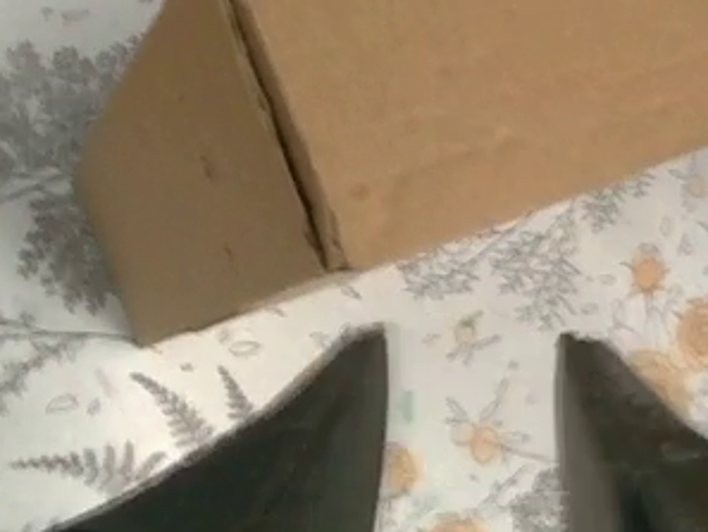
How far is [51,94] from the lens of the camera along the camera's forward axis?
0.34m

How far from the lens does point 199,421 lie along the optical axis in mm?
346

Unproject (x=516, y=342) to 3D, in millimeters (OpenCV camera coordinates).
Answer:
(63, 29, 392)

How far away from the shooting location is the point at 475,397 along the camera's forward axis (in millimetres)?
383

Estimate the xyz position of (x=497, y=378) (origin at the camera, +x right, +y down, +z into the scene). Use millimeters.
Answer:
(55, 42, 387)

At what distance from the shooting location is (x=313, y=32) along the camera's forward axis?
17.6cm

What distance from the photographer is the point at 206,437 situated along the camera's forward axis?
34.6 cm

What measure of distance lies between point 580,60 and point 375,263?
5.9 cm

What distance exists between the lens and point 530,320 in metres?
0.40

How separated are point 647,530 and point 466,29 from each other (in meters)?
0.13

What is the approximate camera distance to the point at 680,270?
425mm

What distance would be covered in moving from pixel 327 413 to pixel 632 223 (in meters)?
0.33

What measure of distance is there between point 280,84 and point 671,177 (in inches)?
11.67

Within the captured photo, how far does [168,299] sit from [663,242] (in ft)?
0.75

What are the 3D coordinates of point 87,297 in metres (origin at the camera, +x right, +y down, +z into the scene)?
(-0.083, 0.009, 0.338)

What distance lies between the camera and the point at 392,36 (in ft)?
0.59

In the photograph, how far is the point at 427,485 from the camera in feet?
1.22
